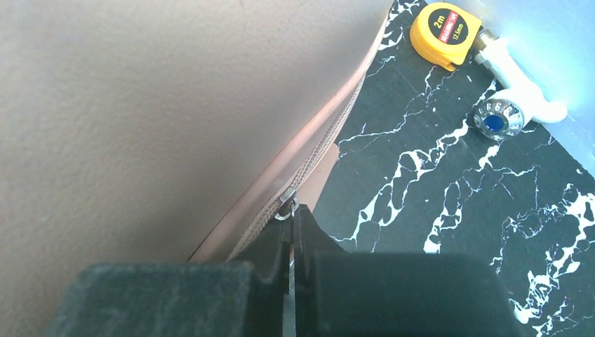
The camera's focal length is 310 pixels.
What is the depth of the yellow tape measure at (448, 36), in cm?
28.0
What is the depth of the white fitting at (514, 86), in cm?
28.5
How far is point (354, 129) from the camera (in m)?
0.261
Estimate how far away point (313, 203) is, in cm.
23.9
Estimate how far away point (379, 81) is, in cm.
27.6
